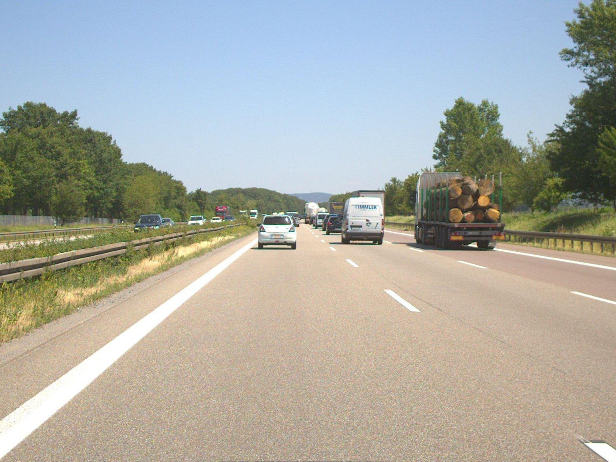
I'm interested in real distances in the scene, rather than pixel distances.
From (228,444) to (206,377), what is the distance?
347 cm

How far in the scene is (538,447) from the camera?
878 centimetres

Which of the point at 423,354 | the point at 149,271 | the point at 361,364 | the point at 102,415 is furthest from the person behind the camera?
the point at 149,271

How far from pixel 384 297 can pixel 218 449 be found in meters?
15.9

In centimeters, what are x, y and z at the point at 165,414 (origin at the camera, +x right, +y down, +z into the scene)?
(-110, 140, 1014)

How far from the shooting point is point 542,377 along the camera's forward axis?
41.3 ft

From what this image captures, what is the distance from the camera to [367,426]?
9.58 m

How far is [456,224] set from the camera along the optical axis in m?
61.5

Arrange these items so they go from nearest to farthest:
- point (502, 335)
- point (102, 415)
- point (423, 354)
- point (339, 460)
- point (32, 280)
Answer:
point (339, 460)
point (102, 415)
point (423, 354)
point (502, 335)
point (32, 280)

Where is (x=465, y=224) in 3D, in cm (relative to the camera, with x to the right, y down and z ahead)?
(694, -30, 5809)

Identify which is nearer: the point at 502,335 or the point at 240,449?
the point at 240,449

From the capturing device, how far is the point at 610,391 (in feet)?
38.2

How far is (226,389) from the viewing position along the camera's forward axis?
11.5m

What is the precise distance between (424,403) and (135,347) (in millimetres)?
5143

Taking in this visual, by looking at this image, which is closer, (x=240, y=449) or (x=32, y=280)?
(x=240, y=449)

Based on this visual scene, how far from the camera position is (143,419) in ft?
32.4

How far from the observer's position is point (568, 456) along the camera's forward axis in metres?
8.43

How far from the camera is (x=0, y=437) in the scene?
29.5 feet

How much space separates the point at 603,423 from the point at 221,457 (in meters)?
3.15

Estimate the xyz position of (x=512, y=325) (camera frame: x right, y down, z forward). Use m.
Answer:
(2.86, 1.32, 18.51)

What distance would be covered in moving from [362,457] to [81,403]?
3039 millimetres

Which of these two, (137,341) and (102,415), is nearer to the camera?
(102,415)

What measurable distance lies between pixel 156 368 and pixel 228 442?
4251 mm
